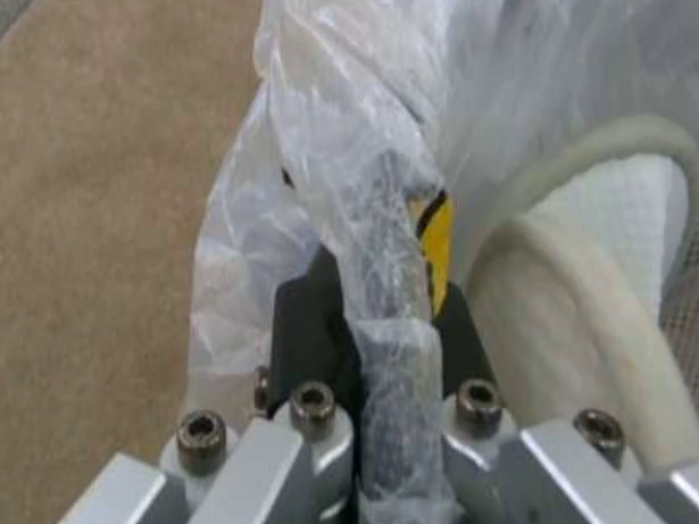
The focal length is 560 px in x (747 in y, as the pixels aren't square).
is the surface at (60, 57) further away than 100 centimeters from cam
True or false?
false
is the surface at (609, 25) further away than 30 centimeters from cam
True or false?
false
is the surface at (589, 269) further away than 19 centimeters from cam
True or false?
false
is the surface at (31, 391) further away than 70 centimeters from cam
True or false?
false
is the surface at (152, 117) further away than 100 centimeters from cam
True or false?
false
